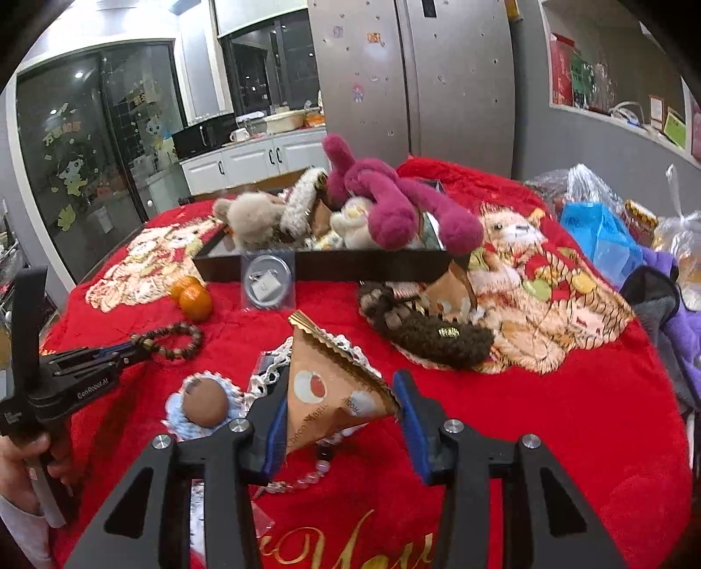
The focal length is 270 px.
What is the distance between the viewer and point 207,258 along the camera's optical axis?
28.7 centimetres

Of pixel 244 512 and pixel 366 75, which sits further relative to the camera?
pixel 366 75

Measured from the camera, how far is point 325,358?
99 millimetres

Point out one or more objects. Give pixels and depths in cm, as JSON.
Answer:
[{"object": "pyramid snack packet", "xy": [327, 385], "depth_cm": 9.4}]

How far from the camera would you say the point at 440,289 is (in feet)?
0.674

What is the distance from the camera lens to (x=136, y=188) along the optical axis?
1400 millimetres

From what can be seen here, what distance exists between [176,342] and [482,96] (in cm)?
135.6

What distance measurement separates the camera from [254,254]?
10.65 inches

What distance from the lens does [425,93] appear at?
874 mm

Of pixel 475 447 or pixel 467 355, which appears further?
pixel 467 355

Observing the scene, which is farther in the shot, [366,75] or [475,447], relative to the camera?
[366,75]

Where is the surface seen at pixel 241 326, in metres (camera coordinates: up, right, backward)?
(-0.024, -0.102, -0.249)

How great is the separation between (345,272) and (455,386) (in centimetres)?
15.3

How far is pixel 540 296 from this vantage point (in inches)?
8.85

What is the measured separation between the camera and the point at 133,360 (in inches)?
7.58

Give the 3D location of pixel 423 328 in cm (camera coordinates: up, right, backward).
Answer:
(-1.8, 5.5, -18.6)

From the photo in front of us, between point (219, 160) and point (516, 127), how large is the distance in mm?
1935

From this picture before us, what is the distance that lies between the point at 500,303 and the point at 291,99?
7.439 ft
